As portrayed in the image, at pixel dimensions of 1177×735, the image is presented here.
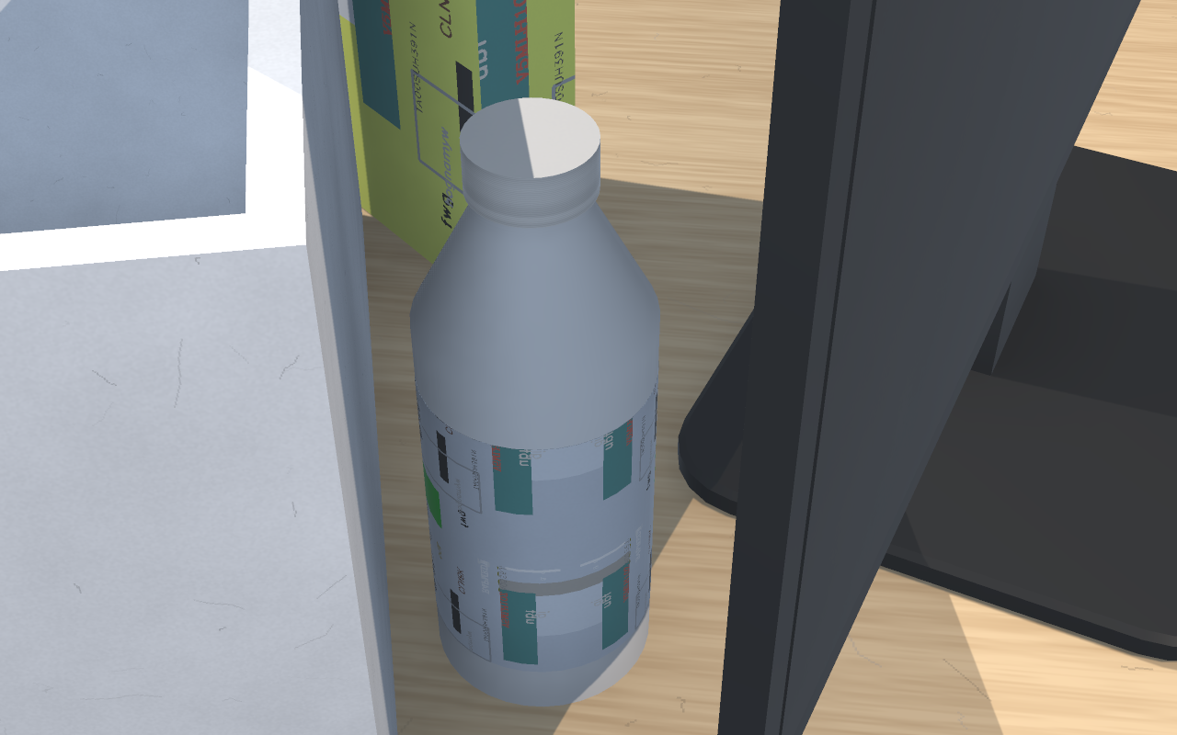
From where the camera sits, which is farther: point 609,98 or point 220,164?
point 609,98

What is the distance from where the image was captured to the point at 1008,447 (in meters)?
0.502

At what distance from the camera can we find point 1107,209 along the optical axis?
589mm

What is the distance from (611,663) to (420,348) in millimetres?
113

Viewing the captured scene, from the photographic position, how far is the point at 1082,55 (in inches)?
15.91

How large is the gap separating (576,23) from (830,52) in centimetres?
52.5

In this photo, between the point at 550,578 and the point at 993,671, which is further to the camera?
the point at 993,671

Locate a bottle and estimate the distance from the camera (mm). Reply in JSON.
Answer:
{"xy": [537, 415], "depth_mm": 373}

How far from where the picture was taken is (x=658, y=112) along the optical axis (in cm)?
65.2

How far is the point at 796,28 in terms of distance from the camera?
0.618ft

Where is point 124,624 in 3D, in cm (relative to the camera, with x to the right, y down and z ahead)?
(-7.8, 4.3, 28.4)

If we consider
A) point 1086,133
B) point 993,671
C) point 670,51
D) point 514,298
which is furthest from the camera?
point 670,51

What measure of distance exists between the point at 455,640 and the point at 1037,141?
195 mm

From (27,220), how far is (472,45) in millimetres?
182

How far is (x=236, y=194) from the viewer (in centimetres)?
58.0

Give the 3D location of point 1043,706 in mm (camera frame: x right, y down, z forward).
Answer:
(120, 90, 445)

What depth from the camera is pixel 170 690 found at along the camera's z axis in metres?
0.298

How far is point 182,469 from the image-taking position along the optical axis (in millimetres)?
262
